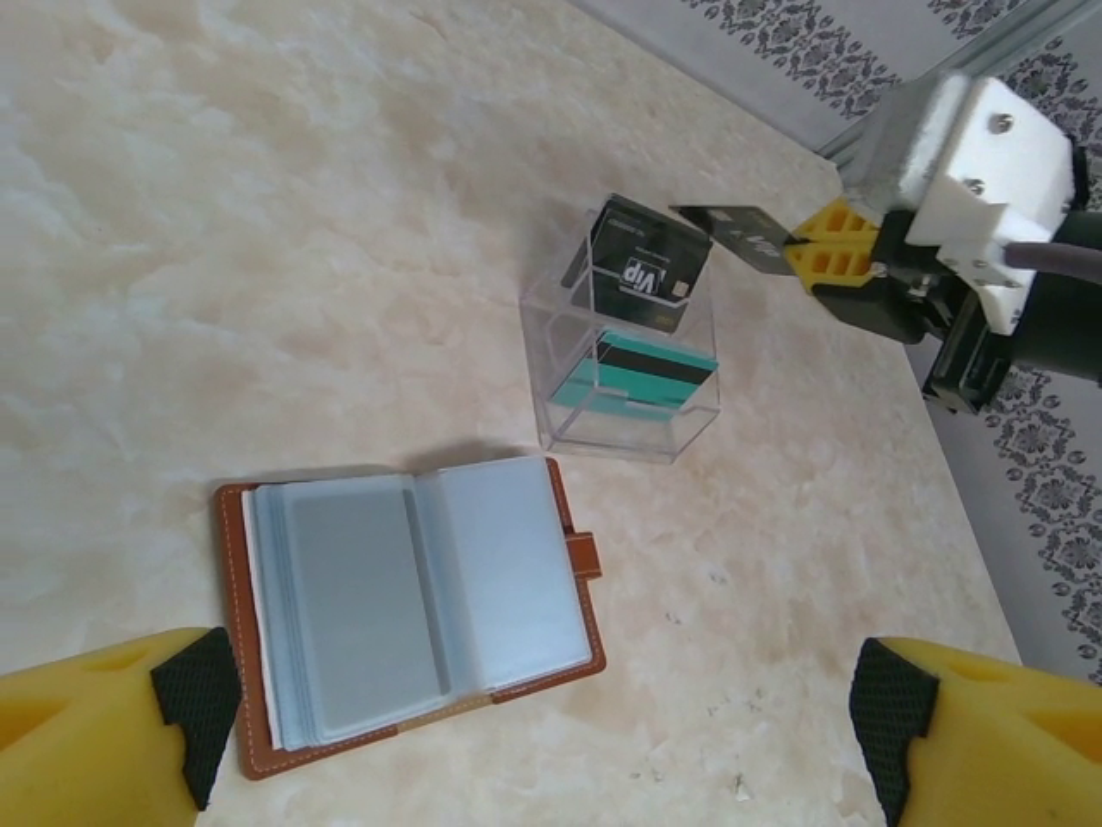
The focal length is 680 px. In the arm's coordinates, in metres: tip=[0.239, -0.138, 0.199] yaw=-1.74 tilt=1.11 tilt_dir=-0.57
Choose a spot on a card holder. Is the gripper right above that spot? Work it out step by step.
Card holder: pixel (262, 758)
Where the gripper would land: (191, 737)
Offset right in the image ~ 0.022 m
Offset up in the image ~ -0.006 m
Image right, in the arm's axes = (cos(yaw), sin(yaw)) = (cos(-1.74), sin(-1.74)) = (-0.168, -0.986)
Image up, in the arm's axes = (-sin(yaw), cos(yaw)) = (0.986, -0.168)
Move = offset right * image right + offset up * image up = 0.022 * (-0.168, -0.986) + (-0.006) * (0.986, -0.168) = (-0.010, -0.021) m
New position = tip + move = (0.239, -0.138) + (-0.010, -0.021) = (0.229, -0.159) m
Distance to move = sqrt((-0.010)**2 + (-0.021)**2) = 0.023 m
Lined up (within 0.02 m)? 0.023 >= 0.02, so no
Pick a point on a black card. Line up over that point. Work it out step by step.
Black card: pixel (767, 236)
Where the gripper would land: (191, 737)
Offset right in the image ~ 0.168 m
Offset up in the image ~ 0.217 m
Image right, in the arm's axes = (cos(yaw), sin(yaw)) = (cos(-1.74), sin(-1.74)) = (-0.168, -0.986)
Image up, in the arm's axes = (-sin(yaw), cos(yaw)) = (0.986, -0.168)
Move = offset right * image right + offset up * image up = 0.168 * (-0.168, -0.986) + 0.217 * (0.986, -0.168) = (0.186, -0.202) m
New position = tip + move = (0.239, -0.138) + (0.186, -0.202) = (0.425, -0.340) m
Distance to move = sqrt(0.186**2 + (-0.202)**2) = 0.275 m
Lined up before the move (within 0.02 m)? 0.275 >= 0.02, so no
